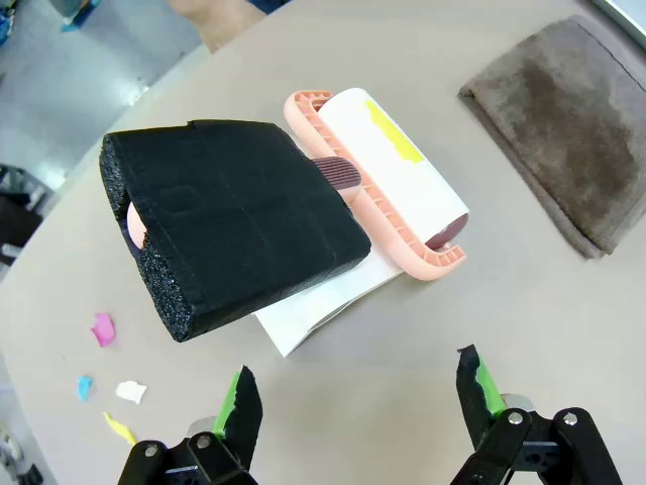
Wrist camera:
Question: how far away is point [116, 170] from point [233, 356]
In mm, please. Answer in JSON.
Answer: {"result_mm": 173}

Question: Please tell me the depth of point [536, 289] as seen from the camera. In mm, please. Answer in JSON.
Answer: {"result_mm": 220}

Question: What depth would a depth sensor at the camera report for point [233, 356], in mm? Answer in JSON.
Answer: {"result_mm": 249}

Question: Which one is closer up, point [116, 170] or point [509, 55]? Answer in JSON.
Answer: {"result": "point [116, 170]"}

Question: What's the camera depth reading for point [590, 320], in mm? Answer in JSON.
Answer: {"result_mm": 210}

